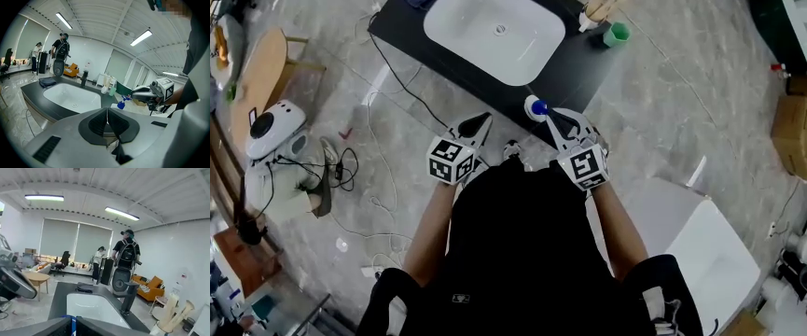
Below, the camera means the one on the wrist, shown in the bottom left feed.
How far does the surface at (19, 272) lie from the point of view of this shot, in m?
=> 0.159 m
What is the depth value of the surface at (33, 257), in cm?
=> 276.1 cm
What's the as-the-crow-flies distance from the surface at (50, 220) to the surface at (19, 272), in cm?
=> 426.9 cm
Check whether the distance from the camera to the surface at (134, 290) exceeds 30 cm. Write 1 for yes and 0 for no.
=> 1
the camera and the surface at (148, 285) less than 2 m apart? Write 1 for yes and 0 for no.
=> 0
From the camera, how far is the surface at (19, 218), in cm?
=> 283.2 cm
